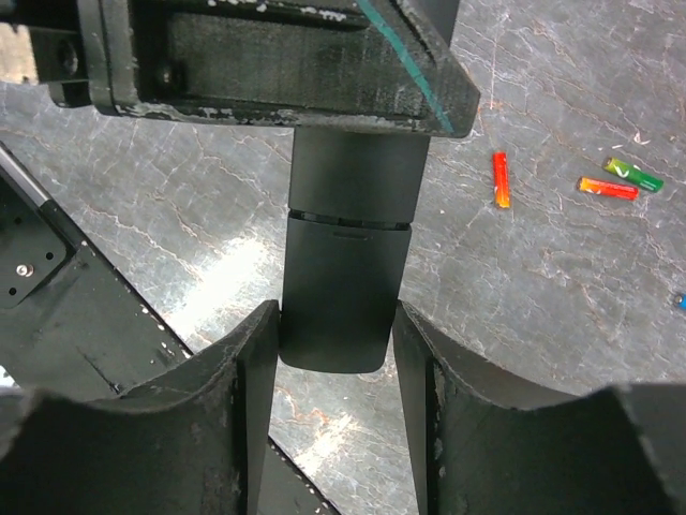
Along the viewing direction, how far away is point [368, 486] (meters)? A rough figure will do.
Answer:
0.32 meters or so.
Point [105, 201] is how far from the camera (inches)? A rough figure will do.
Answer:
I'd say 13 inches.
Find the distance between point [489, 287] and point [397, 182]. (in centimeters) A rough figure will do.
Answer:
approx 23 centimeters
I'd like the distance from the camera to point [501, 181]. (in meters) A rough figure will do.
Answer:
Depth: 0.32 meters.
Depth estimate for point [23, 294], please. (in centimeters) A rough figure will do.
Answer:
It's about 33 centimeters away.
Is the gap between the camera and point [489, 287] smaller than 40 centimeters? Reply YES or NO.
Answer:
YES
